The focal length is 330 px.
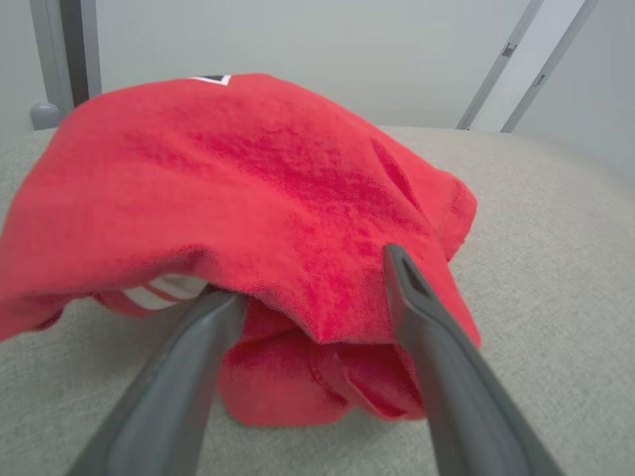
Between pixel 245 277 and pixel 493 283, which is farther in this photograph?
pixel 493 283

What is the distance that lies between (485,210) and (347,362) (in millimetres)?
249

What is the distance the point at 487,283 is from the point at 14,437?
0.252 metres

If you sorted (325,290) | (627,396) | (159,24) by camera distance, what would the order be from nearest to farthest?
(325,290) < (627,396) < (159,24)

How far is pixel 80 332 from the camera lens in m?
0.137

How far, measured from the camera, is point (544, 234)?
0.300m

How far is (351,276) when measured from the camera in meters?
0.105

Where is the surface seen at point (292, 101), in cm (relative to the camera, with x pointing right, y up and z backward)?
(-0.9, 5.1, -12.0)

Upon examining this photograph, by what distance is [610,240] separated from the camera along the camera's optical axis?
1.101 feet

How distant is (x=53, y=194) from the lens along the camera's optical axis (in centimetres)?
9.0

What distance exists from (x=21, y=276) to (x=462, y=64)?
3.531ft

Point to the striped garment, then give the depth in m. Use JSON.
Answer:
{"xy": [245, 192], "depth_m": 0.104}

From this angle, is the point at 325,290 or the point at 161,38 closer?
the point at 325,290

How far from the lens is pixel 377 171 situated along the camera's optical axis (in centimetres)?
11.7

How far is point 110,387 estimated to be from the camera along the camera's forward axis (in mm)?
123

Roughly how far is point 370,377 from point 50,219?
0.107 m

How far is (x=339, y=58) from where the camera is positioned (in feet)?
2.214

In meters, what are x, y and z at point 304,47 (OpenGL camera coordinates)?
(-0.026, 0.368, -0.618)
